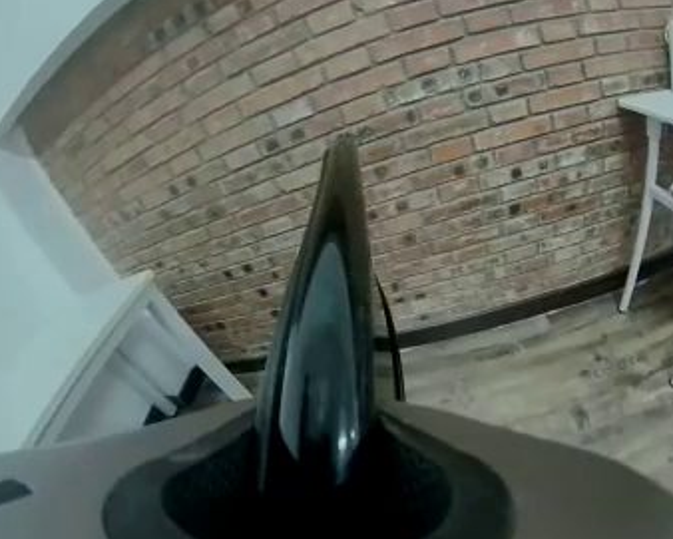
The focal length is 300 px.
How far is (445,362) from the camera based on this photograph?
1.060m

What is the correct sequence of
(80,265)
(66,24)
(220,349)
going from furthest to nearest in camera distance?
(220,349) > (80,265) > (66,24)

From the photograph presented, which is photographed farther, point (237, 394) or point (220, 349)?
point (220, 349)

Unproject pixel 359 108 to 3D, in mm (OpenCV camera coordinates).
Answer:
(61, -397, 682)

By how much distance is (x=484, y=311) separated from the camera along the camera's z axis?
1.059 m

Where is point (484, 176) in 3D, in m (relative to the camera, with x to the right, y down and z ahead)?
(0.409, -0.250, 0.763)

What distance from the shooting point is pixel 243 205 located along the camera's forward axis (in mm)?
859

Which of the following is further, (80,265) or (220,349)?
(220,349)

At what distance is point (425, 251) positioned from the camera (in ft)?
3.012

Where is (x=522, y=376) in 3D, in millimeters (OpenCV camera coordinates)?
(616, 359, 900)

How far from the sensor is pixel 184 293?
3.600 feet

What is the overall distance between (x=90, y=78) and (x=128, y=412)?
52.24 inches

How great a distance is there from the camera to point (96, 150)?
2.484 feet

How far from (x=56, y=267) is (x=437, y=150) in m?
1.322

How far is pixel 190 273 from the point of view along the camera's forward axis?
40.62 inches

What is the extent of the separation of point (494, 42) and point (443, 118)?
0.225 m

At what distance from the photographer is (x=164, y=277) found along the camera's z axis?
1056mm

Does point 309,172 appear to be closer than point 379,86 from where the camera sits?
No

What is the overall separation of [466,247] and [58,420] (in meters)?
1.136

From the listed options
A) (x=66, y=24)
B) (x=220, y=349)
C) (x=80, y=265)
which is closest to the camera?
(x=66, y=24)

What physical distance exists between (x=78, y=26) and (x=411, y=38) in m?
0.799

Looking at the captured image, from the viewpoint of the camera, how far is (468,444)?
73 mm

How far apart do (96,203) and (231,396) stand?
877mm
